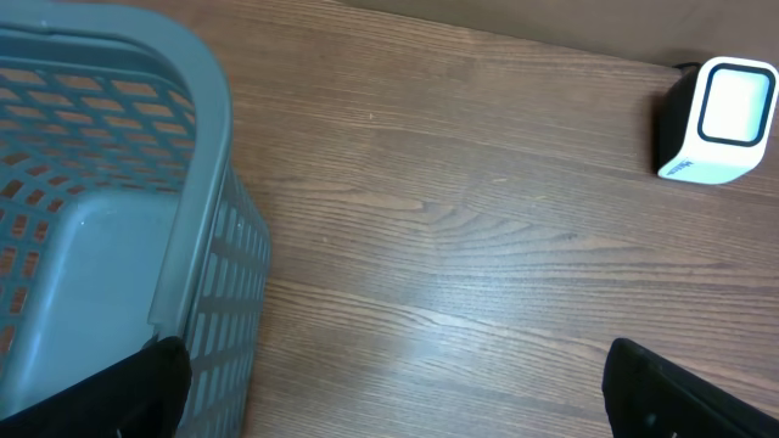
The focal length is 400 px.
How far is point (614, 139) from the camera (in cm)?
50.1
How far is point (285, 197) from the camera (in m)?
0.47
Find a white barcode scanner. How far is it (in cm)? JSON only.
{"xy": [715, 116], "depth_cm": 43.0}
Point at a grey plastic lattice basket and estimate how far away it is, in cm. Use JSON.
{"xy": [136, 243], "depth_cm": 44.4}
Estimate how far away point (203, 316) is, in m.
0.24
